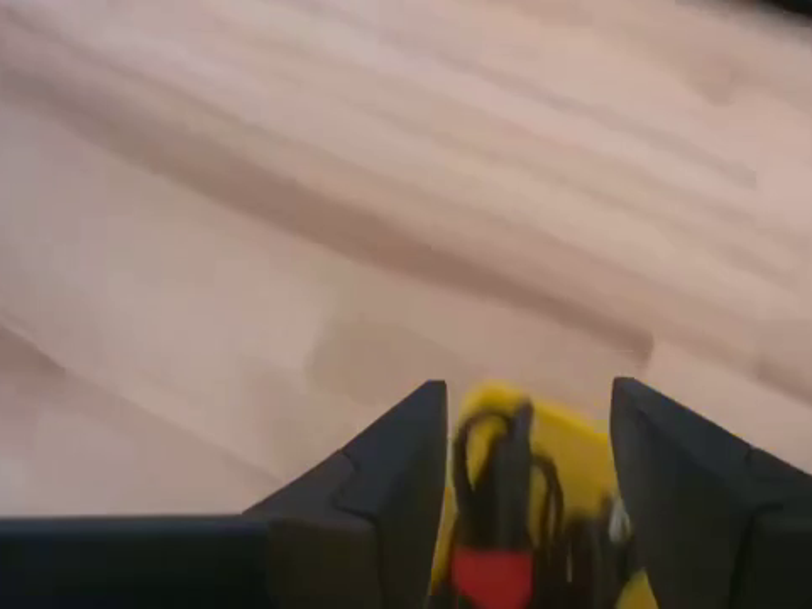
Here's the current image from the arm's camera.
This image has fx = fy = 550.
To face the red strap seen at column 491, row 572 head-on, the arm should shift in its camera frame down.
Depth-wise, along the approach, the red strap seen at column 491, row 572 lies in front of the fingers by 1.9 inches.
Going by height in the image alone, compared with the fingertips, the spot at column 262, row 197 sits higher.
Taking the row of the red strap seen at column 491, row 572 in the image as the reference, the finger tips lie above it.
